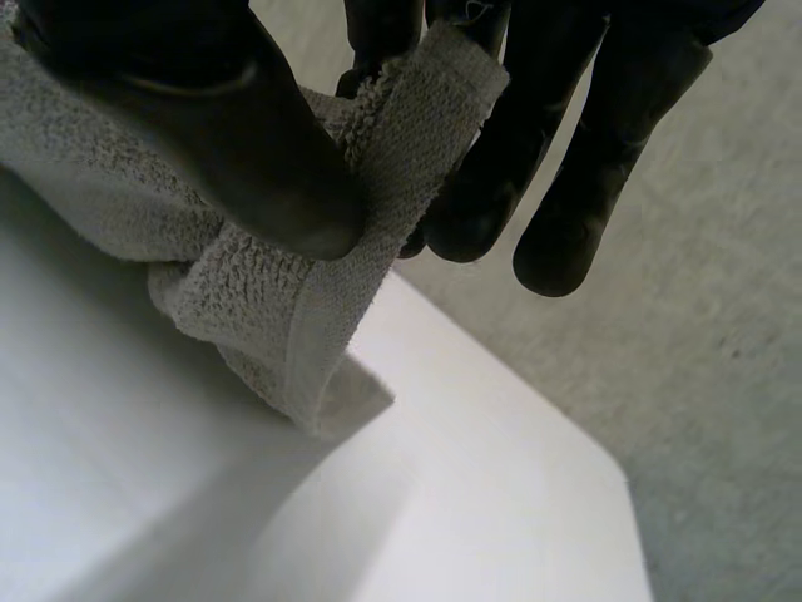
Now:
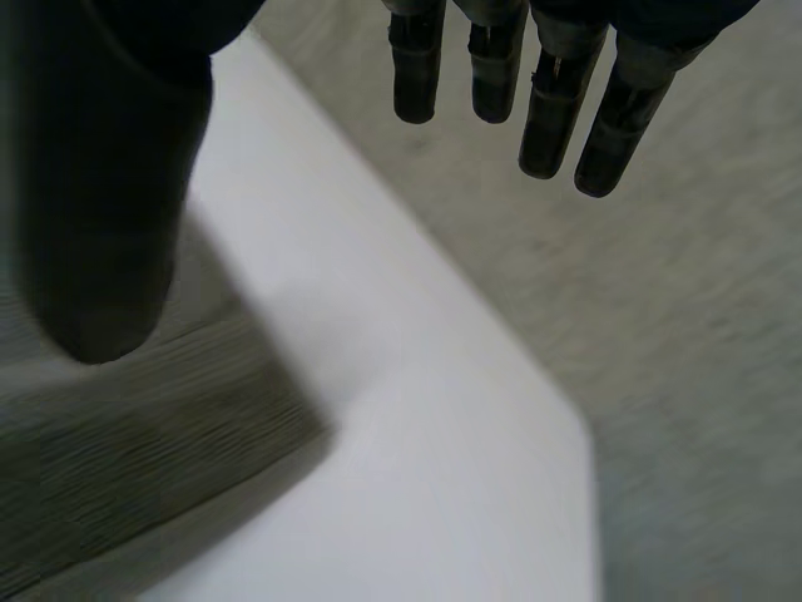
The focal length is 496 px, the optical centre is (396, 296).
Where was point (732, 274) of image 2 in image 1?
[720, 296]
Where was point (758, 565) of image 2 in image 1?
out of view
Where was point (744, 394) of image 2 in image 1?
[763, 409]
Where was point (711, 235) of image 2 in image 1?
[691, 264]
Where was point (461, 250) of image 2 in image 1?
[469, 312]
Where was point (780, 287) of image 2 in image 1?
[767, 302]
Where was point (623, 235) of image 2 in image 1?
[612, 276]
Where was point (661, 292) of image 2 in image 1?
[659, 323]
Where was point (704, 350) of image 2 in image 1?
[713, 372]
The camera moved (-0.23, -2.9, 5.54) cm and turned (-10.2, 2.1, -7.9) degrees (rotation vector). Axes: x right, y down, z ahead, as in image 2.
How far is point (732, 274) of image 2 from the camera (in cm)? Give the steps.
In image 1: (720, 296)
Lens distortion: small
Without the rotation = (720, 296) rotated by (10.2, -2.1, 7.9) degrees = (700, 251)
Shift in x = 700 − 732 = -32 px
Pixels from centre = 700 − 396 = 304 px
Depth = (focal length × move right − pixels from centre × move ahead) ÷ shift = (496 × (-0.23) − 304 × 5.54) ÷ (-32) = (-114.08 − 1684.16) ÷ (-32) = -1798.24 ÷ (-32) = 56.2 cm
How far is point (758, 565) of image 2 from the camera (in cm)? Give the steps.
In image 1: out of view, so can't triangulate
Estimated depth ≈ 65.3 cm
